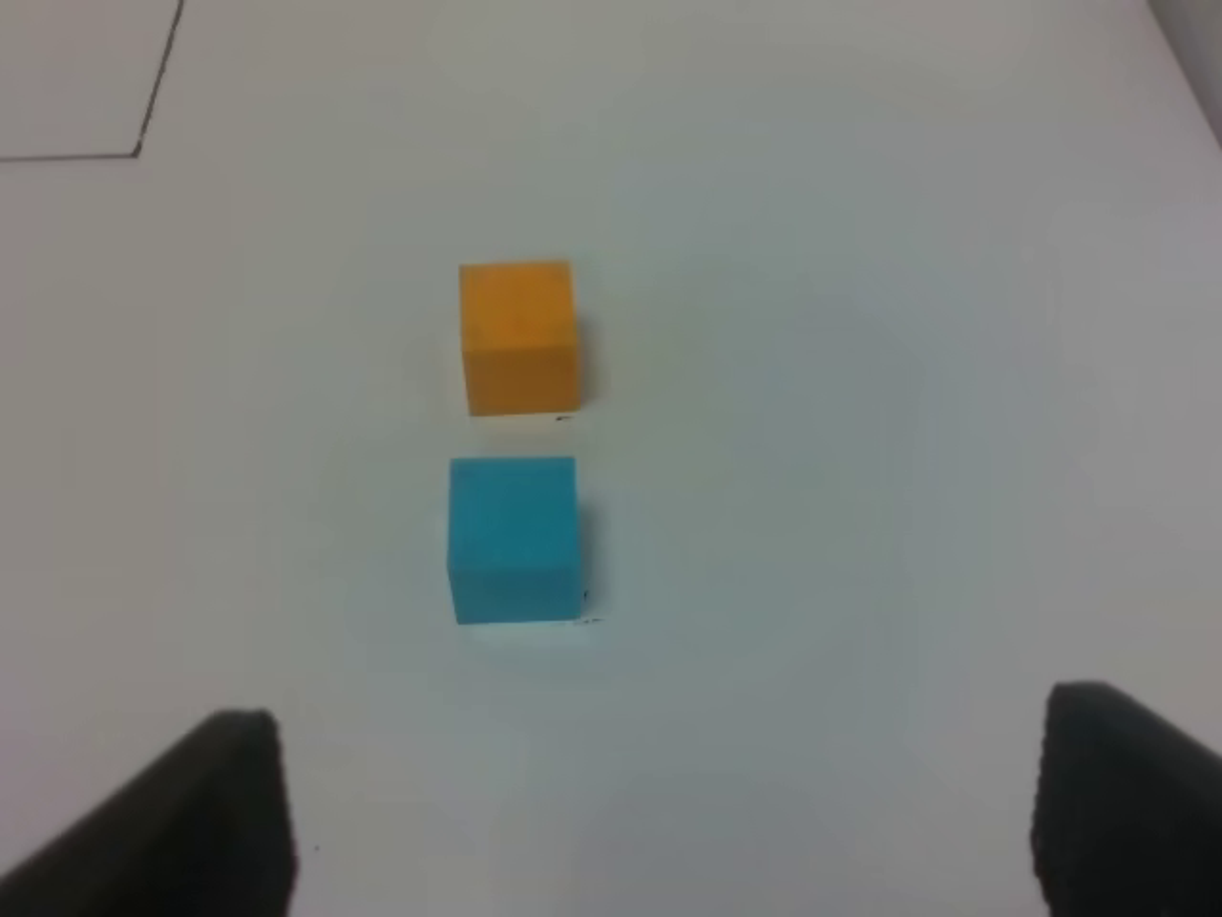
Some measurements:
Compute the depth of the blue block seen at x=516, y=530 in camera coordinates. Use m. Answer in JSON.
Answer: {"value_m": 0.36}
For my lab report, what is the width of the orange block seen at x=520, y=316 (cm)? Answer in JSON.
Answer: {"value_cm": 4}
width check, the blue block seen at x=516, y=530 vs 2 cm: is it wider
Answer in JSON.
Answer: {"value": true}
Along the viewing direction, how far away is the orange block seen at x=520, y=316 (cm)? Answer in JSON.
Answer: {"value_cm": 41}
